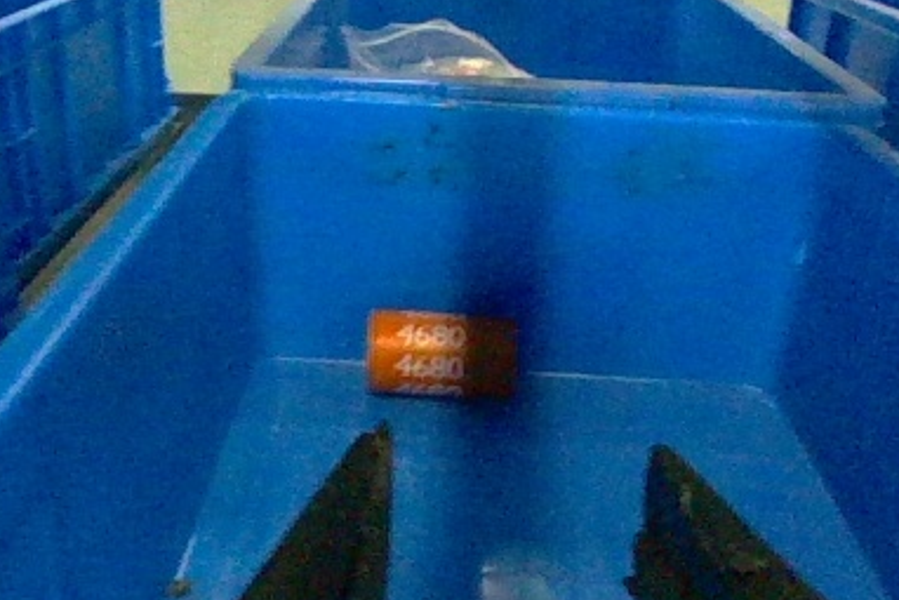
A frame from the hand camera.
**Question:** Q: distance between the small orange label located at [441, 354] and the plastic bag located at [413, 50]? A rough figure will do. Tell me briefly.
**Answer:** Roughly 32 centimeters in a straight line.

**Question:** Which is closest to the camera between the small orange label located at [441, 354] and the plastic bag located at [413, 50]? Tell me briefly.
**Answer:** The small orange label, it seems.

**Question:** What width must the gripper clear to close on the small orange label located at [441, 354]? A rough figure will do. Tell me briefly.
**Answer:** About 4 centimeters across.

